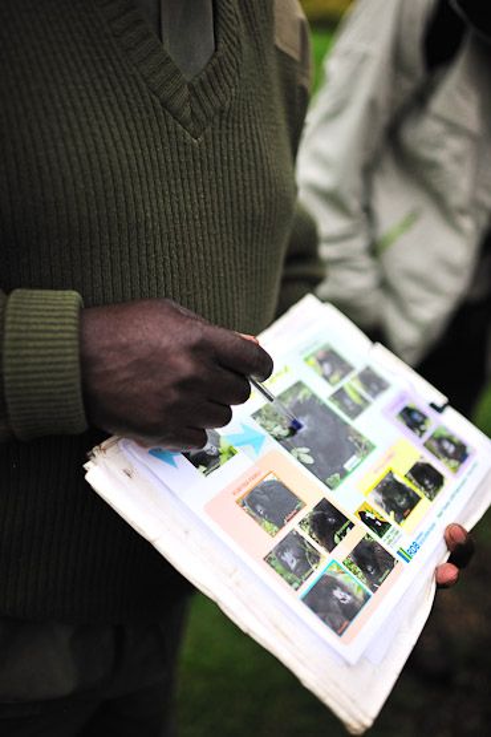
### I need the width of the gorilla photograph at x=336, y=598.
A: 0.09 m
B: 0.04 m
B: 0.04 m

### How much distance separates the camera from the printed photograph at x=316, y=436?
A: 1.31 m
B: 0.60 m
B: 0.60 m

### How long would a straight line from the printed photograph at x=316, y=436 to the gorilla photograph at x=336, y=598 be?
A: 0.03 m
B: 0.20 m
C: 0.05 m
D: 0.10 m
D: 0.10 m

